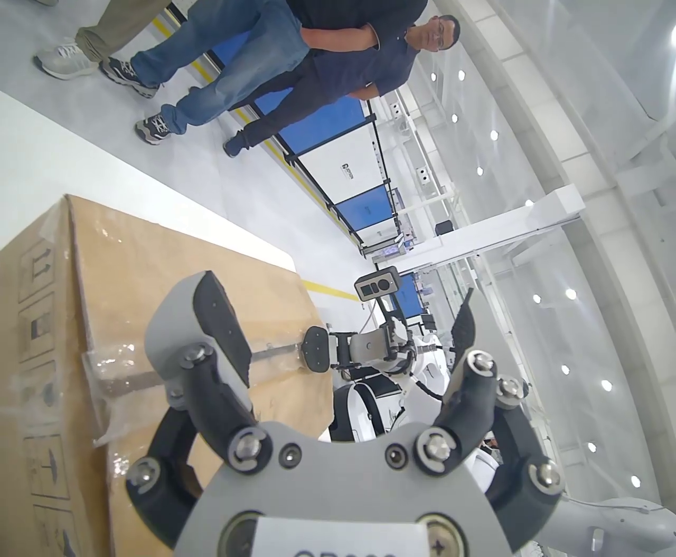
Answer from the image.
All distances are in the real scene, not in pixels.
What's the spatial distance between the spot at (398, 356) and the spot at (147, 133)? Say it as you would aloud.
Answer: one hundred fifty-five centimetres
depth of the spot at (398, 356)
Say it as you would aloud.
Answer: thirty-three centimetres
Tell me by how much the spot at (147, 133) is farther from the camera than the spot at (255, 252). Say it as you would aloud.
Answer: fifty-five centimetres
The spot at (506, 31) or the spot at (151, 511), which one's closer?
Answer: the spot at (151, 511)
